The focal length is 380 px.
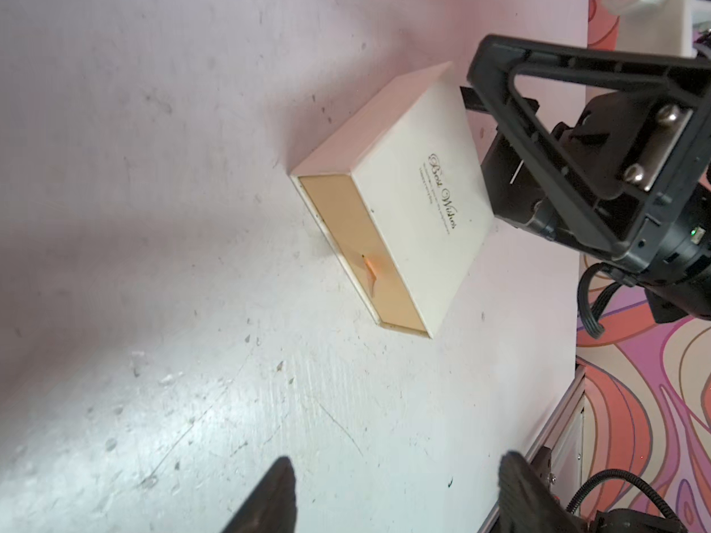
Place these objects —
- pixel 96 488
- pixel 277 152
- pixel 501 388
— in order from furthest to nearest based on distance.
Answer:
pixel 501 388, pixel 277 152, pixel 96 488

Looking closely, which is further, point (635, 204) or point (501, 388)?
point (501, 388)

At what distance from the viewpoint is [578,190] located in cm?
14.5

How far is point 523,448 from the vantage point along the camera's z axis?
405 millimetres

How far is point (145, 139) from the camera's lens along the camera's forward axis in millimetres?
123

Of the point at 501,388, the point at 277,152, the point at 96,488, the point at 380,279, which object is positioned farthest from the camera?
the point at 501,388

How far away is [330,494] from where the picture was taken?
194mm

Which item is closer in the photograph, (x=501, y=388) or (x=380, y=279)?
(x=380, y=279)

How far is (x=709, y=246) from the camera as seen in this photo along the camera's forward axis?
0.181m

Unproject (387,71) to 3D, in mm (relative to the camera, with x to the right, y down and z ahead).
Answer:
(17, -95, 198)

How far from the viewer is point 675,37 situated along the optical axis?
154mm

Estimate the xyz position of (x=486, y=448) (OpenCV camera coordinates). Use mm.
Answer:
(118, 152, 330)

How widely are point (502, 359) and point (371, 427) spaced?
0.181 metres

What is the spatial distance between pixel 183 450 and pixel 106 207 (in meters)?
0.080

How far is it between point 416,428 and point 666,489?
0.579m

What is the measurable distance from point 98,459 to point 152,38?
0.119 metres

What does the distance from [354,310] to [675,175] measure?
14.6cm

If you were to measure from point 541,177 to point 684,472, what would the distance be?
25.51 inches

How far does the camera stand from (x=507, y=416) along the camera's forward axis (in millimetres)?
361

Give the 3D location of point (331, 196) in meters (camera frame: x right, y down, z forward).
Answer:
(-0.009, -0.027, 0.157)

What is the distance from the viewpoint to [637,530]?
31.4 centimetres

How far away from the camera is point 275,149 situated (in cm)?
15.5
